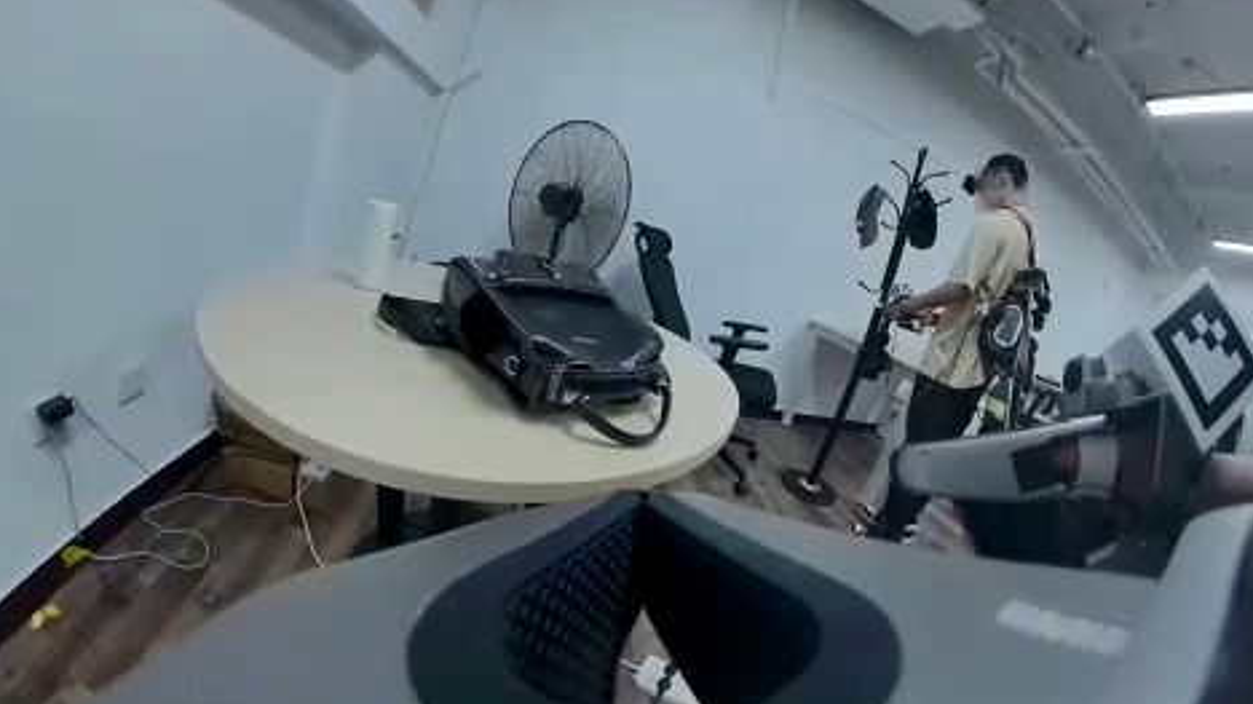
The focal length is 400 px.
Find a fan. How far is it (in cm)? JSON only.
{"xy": [568, 199], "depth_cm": 174.9}
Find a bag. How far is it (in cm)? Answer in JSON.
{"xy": [582, 352], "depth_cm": 47.4}
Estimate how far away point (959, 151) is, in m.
2.385
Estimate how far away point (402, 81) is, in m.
1.479
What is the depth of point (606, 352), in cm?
51.6
